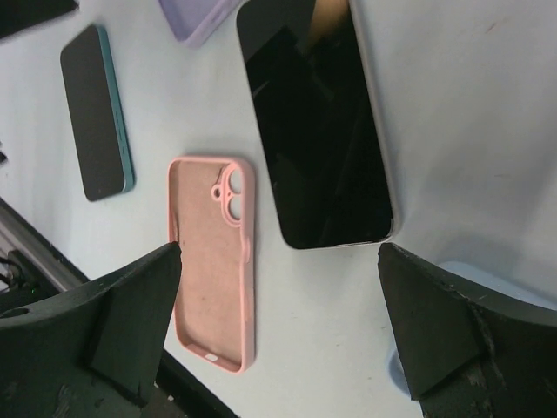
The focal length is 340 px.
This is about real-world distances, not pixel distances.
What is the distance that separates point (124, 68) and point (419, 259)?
276mm

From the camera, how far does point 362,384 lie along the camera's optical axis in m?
0.20

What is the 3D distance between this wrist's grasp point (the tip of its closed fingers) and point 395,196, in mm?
66

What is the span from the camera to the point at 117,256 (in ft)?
1.06

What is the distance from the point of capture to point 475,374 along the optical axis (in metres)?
0.07

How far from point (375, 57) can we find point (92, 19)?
26.5cm

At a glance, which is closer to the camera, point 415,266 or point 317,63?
point 415,266

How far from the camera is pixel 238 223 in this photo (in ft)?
0.74

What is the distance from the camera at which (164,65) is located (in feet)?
0.83

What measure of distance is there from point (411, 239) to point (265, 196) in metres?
0.09

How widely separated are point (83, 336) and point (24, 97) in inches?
17.22

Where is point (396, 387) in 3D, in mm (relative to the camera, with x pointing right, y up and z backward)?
(62, -96, -183)

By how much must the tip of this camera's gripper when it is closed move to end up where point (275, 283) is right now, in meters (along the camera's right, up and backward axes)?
(-0.003, -0.030, -0.071)

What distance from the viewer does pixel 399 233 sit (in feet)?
0.56

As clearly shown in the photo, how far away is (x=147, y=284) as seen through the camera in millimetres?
113

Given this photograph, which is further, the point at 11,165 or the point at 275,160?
the point at 11,165

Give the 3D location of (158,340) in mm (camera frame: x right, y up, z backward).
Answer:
(-45, -47, -123)

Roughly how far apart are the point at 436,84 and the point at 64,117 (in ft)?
1.16

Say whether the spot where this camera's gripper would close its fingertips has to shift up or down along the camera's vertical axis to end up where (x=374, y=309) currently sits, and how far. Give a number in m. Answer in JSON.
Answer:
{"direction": "down", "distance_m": 0.037}

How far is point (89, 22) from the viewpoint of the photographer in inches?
11.74

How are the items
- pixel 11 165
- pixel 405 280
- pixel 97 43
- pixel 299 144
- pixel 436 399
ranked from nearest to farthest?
1. pixel 436 399
2. pixel 405 280
3. pixel 299 144
4. pixel 97 43
5. pixel 11 165

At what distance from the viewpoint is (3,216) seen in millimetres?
487

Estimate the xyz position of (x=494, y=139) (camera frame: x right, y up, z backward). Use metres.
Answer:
(0.090, 0.030, -0.143)

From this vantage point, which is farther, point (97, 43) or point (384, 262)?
point (97, 43)

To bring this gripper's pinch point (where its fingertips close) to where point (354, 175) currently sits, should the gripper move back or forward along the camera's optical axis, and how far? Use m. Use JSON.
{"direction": "forward", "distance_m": 0.025}

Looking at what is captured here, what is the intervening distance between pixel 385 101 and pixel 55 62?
346 mm

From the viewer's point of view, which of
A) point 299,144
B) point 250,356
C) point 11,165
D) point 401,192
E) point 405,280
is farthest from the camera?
point 11,165
